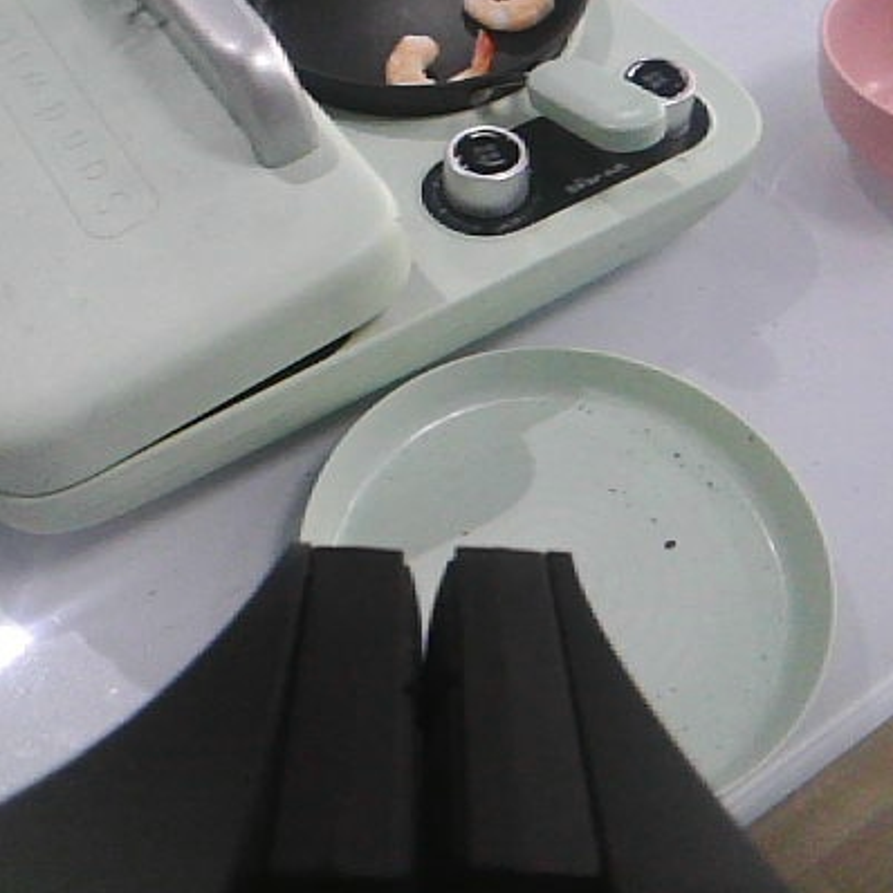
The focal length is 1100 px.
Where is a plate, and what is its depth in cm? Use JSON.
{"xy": [586, 452], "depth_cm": 43.0}
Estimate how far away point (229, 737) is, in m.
0.079
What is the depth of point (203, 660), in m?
0.091
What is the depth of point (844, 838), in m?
1.103
